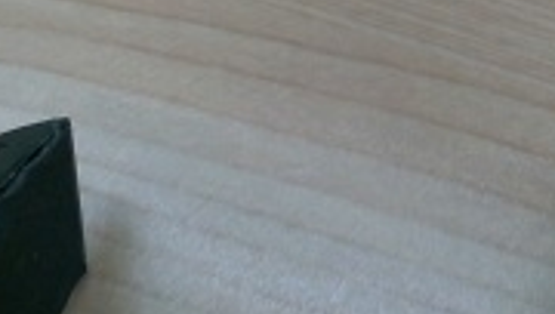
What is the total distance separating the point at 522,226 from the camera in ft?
0.332

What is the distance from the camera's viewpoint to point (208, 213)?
0.341 feet

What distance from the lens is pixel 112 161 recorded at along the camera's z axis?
108 mm

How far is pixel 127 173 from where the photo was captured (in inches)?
4.21

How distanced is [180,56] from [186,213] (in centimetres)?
2.8

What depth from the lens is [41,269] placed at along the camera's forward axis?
0.077 meters

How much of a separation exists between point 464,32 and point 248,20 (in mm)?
38

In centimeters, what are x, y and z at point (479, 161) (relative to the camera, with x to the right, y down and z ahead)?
(3.2, 0.1, 10.6)

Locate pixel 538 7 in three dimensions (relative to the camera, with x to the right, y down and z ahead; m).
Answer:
(0.047, -0.027, 0.116)

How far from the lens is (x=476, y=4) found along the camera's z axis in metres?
0.117

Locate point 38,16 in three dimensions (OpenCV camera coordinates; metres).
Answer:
(-0.042, -0.025, 0.119)

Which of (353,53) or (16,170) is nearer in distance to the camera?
(16,170)

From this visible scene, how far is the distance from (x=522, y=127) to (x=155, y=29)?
0.064 m

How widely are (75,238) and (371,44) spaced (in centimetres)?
5.8

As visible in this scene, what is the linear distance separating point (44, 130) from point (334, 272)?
0.148ft

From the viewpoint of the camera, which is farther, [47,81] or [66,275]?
[47,81]

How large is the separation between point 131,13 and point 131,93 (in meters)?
0.016

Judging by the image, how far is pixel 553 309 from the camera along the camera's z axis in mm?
96

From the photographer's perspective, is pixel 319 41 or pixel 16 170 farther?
pixel 319 41

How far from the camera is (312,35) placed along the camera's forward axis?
0.116 meters

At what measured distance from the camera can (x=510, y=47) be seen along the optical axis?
0.113 metres
